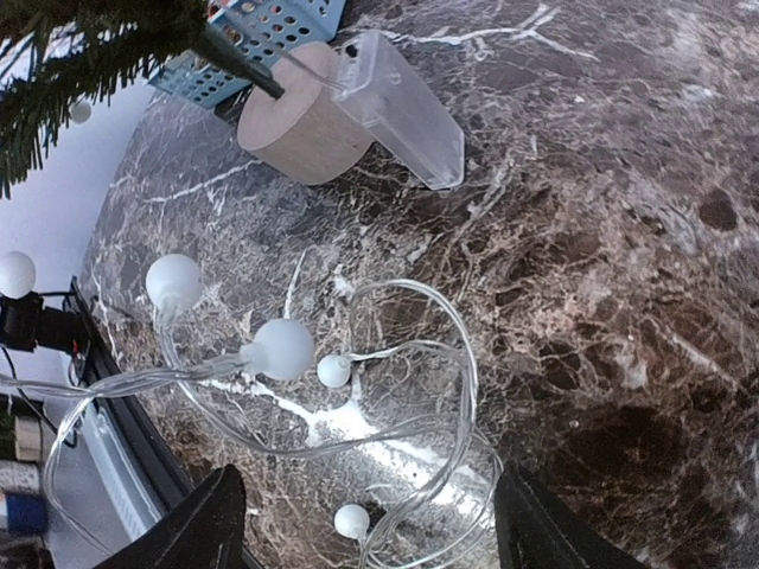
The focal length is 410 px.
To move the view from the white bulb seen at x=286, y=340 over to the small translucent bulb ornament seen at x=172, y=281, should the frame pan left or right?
left
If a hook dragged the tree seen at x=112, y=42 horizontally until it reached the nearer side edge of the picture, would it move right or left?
left
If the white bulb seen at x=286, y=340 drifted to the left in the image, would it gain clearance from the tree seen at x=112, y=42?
no
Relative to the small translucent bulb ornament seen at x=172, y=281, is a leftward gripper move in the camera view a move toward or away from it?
toward
